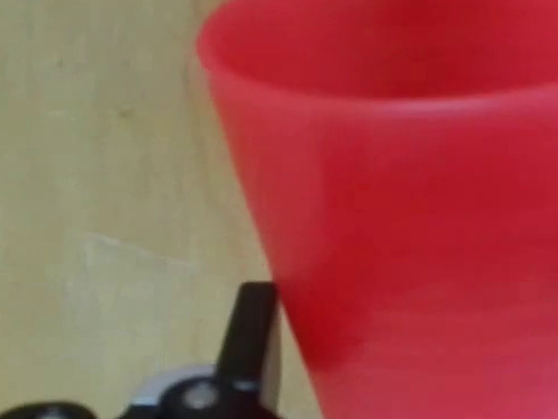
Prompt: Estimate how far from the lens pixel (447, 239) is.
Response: 11.5 cm.

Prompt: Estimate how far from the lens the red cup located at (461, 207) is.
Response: 11.1 cm.

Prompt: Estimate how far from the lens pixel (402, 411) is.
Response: 13.9 cm.

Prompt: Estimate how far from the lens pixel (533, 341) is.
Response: 12.8 cm.

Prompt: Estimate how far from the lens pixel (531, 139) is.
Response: 10.6 cm.

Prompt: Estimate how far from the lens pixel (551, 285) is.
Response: 12.1 cm.

